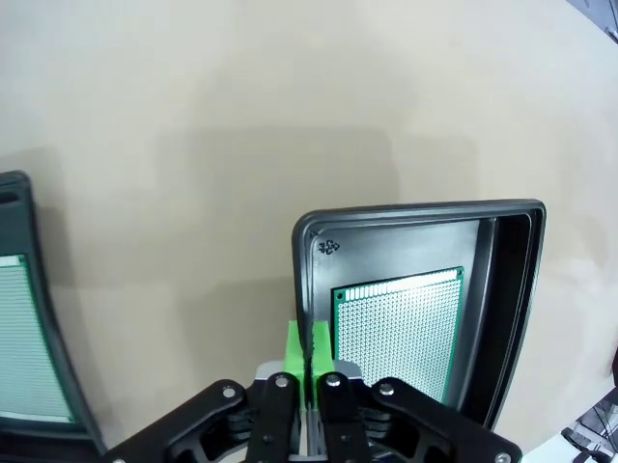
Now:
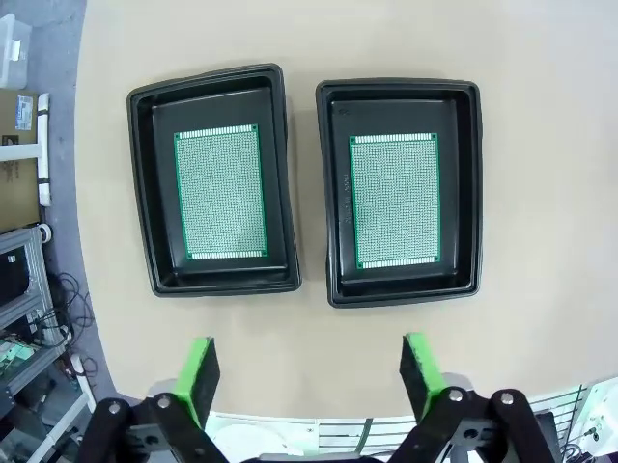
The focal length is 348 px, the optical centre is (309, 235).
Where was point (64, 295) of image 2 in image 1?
out of view
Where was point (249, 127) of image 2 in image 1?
[15, 260]
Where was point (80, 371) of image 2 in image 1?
out of view
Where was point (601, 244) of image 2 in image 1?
hidden
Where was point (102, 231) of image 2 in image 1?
out of view
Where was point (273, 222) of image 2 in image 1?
[67, 386]
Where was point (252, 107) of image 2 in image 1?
[12, 230]
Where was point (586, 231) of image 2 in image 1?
hidden
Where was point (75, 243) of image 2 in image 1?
out of view
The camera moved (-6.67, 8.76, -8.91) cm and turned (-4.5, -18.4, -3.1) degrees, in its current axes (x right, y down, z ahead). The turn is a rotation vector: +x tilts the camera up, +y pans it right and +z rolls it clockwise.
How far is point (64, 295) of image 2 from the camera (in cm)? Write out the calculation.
Match in image 1: out of view, so can't triangulate
Estimated depth: about 133.3 cm
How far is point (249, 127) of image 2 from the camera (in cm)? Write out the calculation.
Match in image 1: (15, 260)
Lens distortion: too large to triangulate
Estimated depth: about 29.1 cm
